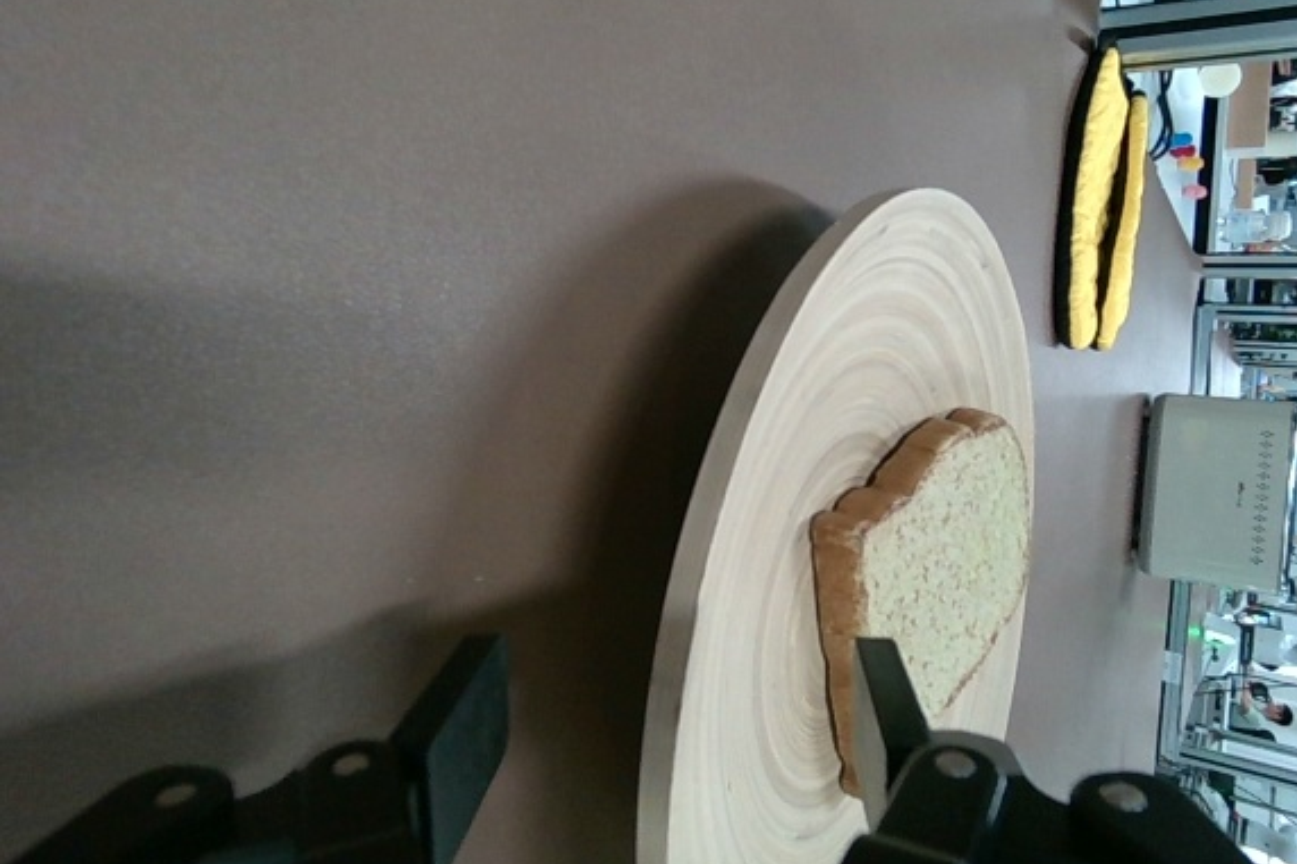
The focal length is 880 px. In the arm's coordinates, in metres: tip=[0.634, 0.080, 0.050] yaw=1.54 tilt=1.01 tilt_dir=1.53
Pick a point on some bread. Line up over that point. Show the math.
Bread: pixel (919, 554)
Where the gripper would land: (480, 651)
Gap right in the picture ≈ 0.181 m
Gap up in the picture ≈ -0.021 m, after correcting for the viewing angle (in raw pixels, the point is above the landing spot)
Picture right, in the arm's axes = (cos(yaw), sin(yaw)) = (cos(1.54), sin(1.54)) = (0.031, 1.000)
Picture up, in the arm's axes = (-sin(yaw), cos(yaw)) = (-1.000, 0.031)
Move = gap right · picture right + gap up · picture up = 0.181 · (0.031, 1.000) + (-0.021) · (-1.000, 0.031) = (0.027, 0.180) m
New position = tip + move = (0.634, 0.080) + (0.027, 0.180) = (0.661, 0.260) m
Distance to move = √(0.027² + 0.180²) = 0.182 m
Lined up to begin with (within 0.02 m)? 0.182 ≥ 0.02, so no
